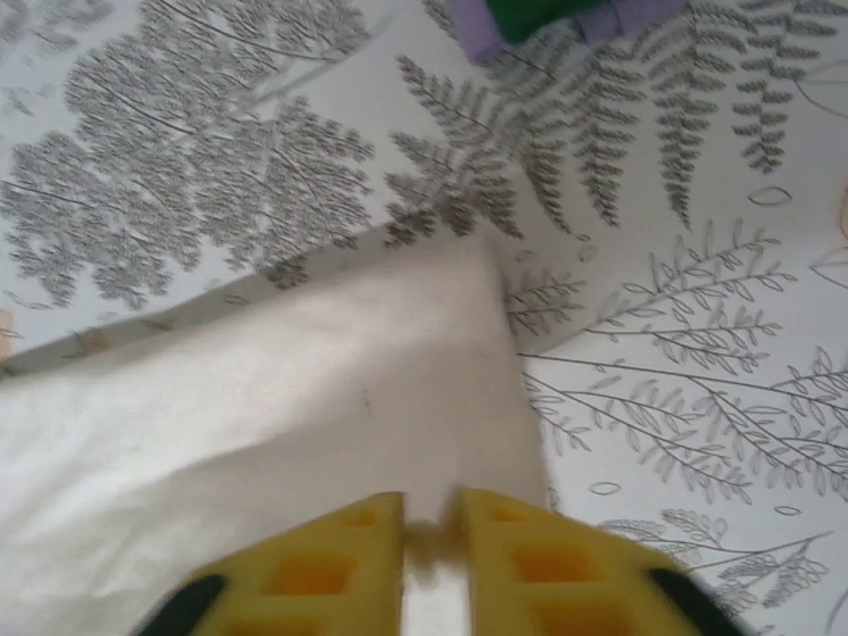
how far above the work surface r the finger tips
6 cm
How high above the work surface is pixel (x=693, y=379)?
0 cm
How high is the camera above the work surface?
15 cm
